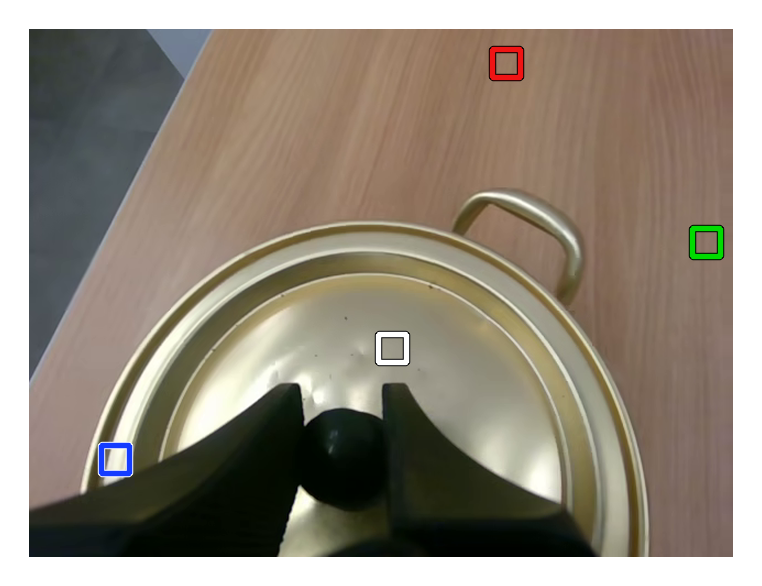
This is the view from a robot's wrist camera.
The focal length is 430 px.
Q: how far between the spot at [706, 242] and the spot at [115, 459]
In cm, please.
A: 28.9
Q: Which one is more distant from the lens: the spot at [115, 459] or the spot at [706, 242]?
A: spot at [706, 242]
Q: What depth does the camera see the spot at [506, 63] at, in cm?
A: 28.8
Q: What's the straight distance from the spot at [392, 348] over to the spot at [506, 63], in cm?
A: 23.3
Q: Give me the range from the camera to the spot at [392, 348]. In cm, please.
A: 15.8
